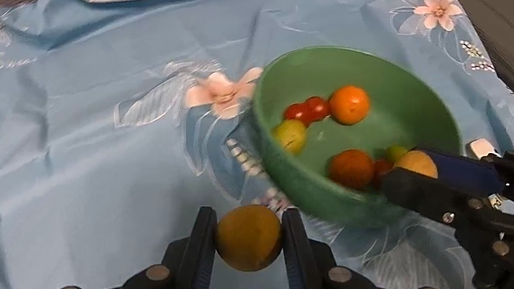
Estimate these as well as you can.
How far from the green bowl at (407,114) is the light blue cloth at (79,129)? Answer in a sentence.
The direct distance between the light blue cloth at (79,129) and the green bowl at (407,114) works out to 363 mm.

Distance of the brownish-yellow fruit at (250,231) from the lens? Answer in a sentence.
The brownish-yellow fruit at (250,231) has a depth from the camera of 102 mm.

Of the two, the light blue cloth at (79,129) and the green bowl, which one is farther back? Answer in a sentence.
Between the light blue cloth at (79,129) and the green bowl, the more distant from the lens is the green bowl.

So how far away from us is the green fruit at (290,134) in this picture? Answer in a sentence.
Along the camera's viewing axis, the green fruit at (290,134) is 288 mm out.

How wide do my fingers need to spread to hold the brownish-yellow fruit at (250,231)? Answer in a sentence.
The brownish-yellow fruit at (250,231) measures 23 mm across.

